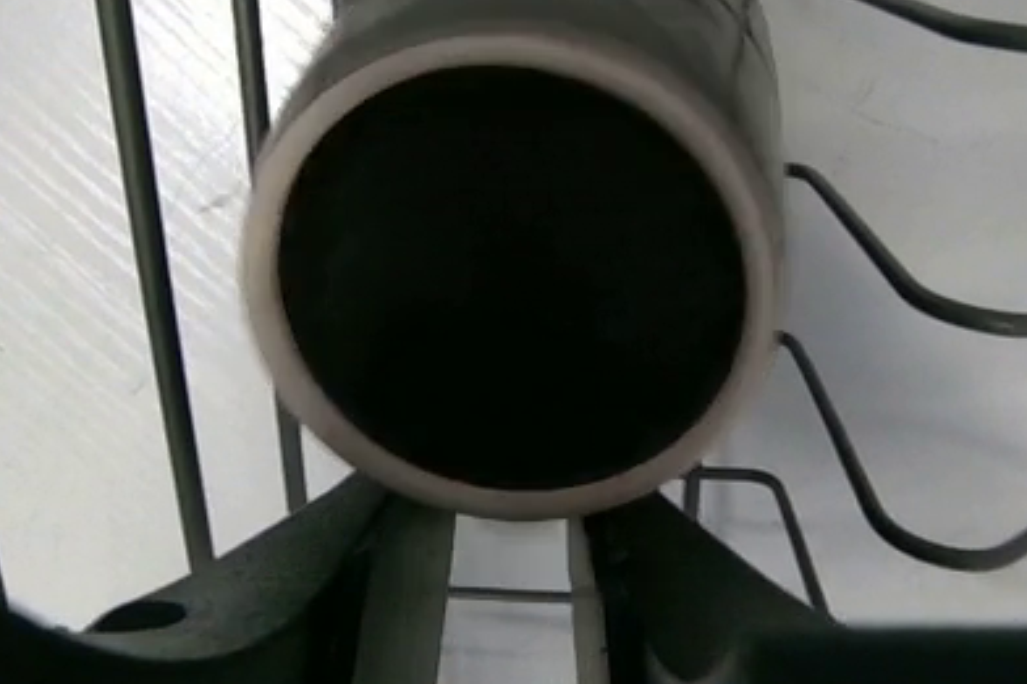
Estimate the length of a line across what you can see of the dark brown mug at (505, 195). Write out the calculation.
Actual size: about 4.5 cm
Endpoints: (252, 195), (782, 195)
Size in the image = 782 - 252 = 530 px
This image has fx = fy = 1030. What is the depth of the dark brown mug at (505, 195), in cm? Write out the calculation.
Depth = focal length * actual size / size in the image = 1030 * 4.5 / 530 = 8.7 cm
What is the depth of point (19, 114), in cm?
19.7
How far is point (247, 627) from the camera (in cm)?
7.1
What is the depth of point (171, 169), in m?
0.198
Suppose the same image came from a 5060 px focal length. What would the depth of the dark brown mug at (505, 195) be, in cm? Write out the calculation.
Depth = focal length * actual size / size in the image = 5060 * 4.5 / 530 = 43.0 cm
